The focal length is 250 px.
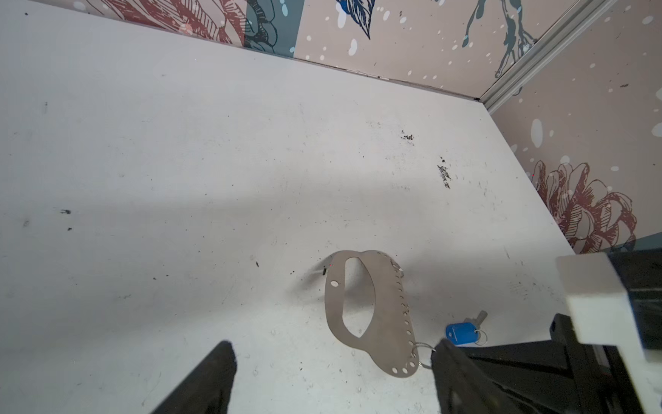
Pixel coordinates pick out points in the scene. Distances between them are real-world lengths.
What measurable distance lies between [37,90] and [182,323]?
262 millimetres

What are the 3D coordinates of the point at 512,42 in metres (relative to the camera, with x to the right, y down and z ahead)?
(0.422, -0.358, 0.587)

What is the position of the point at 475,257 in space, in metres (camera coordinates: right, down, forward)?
(0.226, 0.073, 0.397)

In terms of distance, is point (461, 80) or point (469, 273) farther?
point (461, 80)

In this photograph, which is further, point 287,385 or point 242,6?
point 242,6

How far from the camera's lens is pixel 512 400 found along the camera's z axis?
0.519 feet

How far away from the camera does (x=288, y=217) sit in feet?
0.984

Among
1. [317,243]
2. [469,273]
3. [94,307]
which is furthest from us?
[469,273]

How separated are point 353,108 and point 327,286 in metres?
0.300

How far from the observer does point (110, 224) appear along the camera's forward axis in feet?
0.746

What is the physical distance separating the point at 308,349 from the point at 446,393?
18.4cm

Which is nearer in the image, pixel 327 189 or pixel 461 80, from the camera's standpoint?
pixel 327 189

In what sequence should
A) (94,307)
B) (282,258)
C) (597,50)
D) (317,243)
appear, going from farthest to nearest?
(597,50)
(317,243)
(282,258)
(94,307)

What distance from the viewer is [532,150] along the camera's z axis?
0.642 m

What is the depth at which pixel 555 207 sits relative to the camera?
602 mm

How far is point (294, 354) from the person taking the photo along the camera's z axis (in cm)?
23.8

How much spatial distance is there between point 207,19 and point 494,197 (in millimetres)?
578

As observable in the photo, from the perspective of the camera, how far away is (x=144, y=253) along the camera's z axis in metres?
0.228

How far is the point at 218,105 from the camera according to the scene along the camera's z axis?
0.333 meters

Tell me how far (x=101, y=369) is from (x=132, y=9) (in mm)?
421

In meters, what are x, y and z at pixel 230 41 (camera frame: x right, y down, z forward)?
(-0.167, -0.259, 0.424)

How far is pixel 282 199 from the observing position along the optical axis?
30.8 centimetres

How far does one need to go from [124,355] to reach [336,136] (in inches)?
13.10
